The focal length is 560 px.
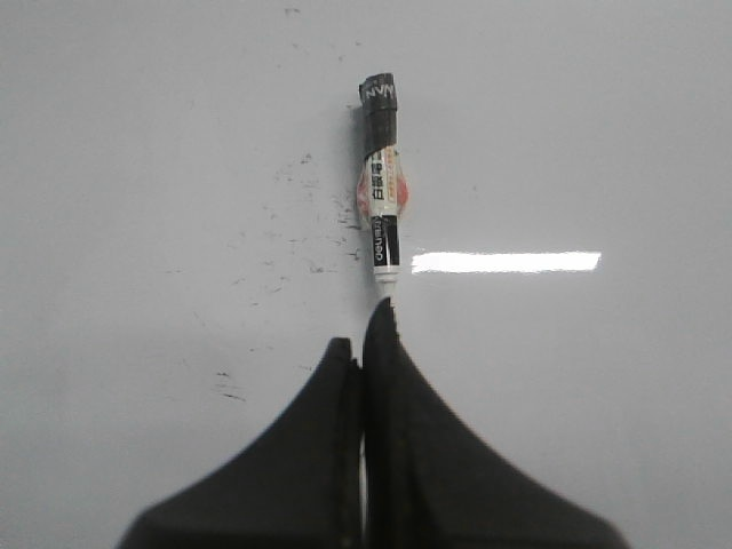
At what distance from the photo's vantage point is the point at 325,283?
0.328m

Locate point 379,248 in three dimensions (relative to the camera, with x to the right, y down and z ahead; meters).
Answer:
(0.007, 0.000, 0.305)

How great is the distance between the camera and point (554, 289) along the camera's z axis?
327mm

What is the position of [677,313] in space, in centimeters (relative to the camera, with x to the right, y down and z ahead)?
(17.8, 3.7, 32.5)

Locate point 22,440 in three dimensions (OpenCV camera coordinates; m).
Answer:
(-0.197, 0.110, 0.324)

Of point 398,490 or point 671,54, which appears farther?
point 671,54

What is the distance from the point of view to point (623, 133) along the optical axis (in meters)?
0.334

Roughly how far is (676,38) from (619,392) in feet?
0.697

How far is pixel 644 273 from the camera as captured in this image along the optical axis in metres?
0.327

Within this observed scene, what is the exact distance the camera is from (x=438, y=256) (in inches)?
12.96

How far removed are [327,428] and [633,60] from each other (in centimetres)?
33.3

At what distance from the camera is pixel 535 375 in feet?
1.058

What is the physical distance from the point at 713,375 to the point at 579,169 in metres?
0.139

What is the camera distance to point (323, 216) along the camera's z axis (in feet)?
1.088

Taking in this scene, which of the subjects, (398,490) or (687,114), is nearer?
(398,490)

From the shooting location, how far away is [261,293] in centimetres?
32.9

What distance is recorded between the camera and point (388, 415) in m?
0.092

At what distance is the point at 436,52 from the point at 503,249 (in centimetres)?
12.6

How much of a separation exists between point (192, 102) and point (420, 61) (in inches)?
5.48

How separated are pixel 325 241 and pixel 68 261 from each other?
151 mm

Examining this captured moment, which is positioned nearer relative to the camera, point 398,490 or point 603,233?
point 398,490
